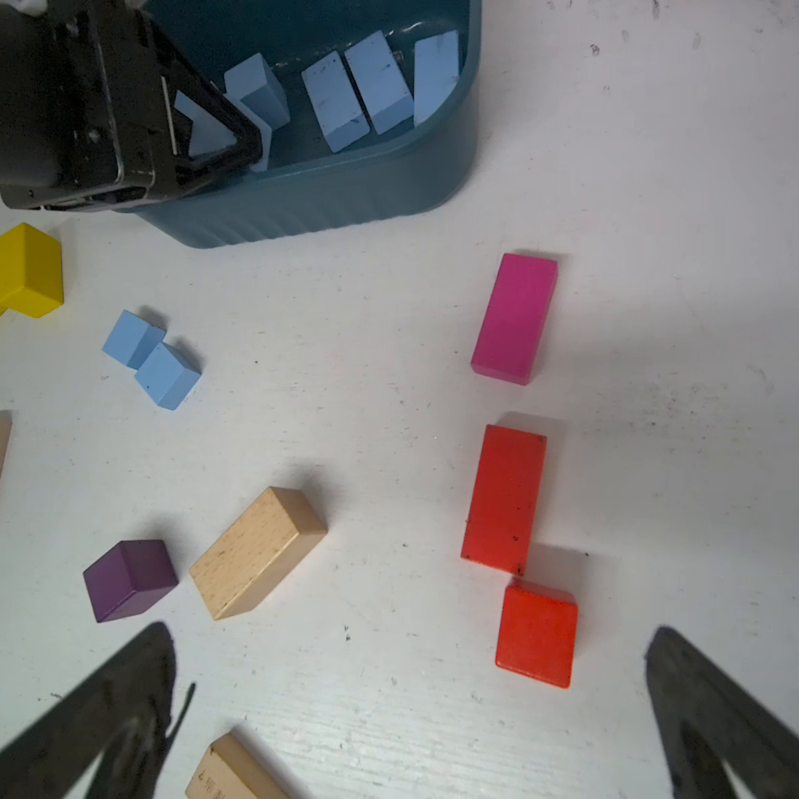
How far in the gripper's pointing direction does the blue cube near <167, 375> lie beyond the fingertips?
0.194 metres
Which way and how far, horizontally and vertically, to line the fingers up with the dark teal rounded plastic tub near <398, 173>?
left 0.009 metres, up 0.081 metres
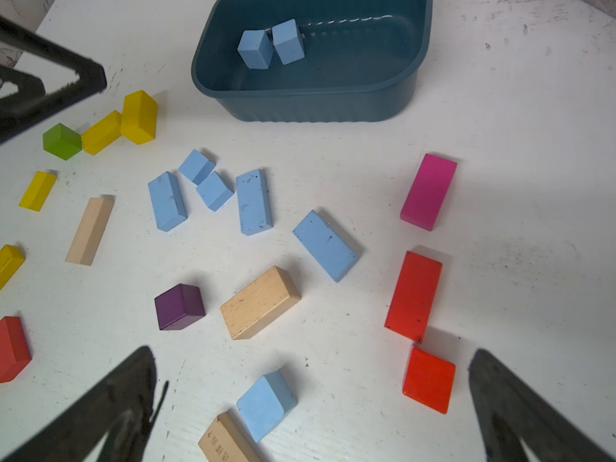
How far in the gripper's pointing direction does the small cube near <254, 46> lie beyond the fingertips?
0.337 metres
Which way and how far, horizontally and vertically, to line the fingers up with the small cube near <254, 46>?
left 0.074 metres, up 0.078 metres
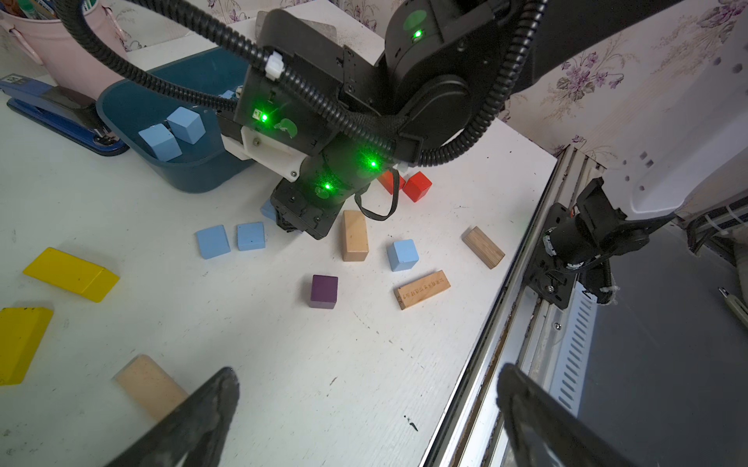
How far in the gripper's pointing direction does the neighbour cube near <323, 299> lie beyond the fingertips?
0.169 metres
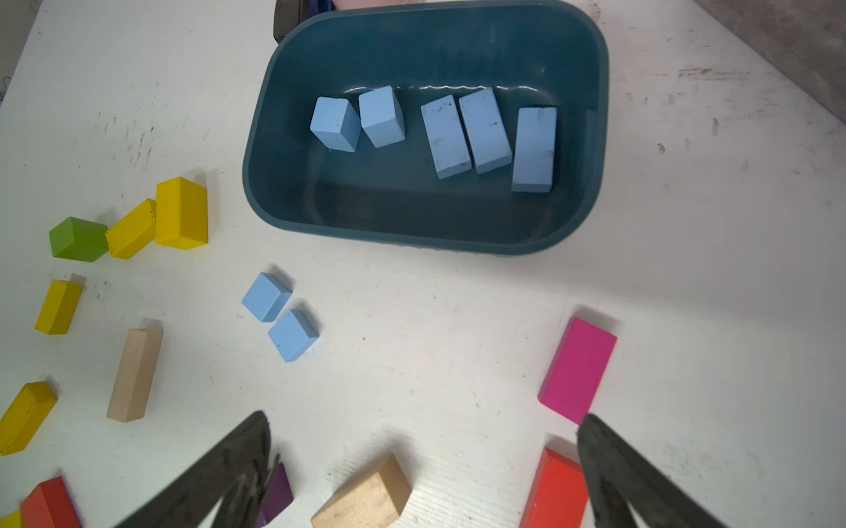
How far in the gripper's pointing direction does the dark teal rounded plastic tub near <527, 48> lie beyond the fingertips?
0.206 metres
